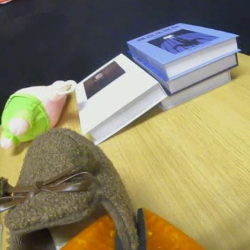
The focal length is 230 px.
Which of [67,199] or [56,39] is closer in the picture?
[67,199]

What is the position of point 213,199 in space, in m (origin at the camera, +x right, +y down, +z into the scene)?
(0.100, 0.098, 0.235)

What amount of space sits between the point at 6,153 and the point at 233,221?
51.2 cm

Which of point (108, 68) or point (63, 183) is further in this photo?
point (108, 68)

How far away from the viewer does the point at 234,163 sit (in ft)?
0.868

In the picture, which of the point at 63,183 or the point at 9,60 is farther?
the point at 9,60

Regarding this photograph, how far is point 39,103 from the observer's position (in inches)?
18.03

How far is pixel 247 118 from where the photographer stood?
12.59 inches

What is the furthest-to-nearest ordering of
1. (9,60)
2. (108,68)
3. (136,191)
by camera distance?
1. (9,60)
2. (108,68)
3. (136,191)

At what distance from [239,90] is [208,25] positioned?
51.1 cm

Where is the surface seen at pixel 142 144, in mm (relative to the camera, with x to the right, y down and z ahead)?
(28, 37, 371)

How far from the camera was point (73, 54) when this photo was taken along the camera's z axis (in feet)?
2.363

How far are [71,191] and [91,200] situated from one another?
14 millimetres

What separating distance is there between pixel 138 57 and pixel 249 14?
55.9 centimetres

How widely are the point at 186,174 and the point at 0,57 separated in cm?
71.1

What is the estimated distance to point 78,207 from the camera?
0.120 m

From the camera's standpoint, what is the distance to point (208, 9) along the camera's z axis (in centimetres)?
69.9

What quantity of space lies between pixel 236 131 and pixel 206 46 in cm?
17.9

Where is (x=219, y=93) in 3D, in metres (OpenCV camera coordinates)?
(0.182, -0.069, 0.407)

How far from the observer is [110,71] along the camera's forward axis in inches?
21.57

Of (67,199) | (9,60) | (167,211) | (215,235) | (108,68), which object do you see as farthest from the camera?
(9,60)

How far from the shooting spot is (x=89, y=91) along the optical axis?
0.525 metres

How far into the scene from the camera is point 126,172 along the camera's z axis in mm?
331
